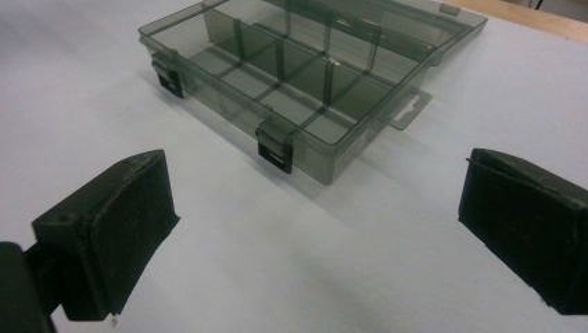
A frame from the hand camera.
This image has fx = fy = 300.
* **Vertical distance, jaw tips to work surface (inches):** 3
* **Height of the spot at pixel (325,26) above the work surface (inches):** 1
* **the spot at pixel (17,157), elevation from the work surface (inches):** 0
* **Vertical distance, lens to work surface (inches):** 6
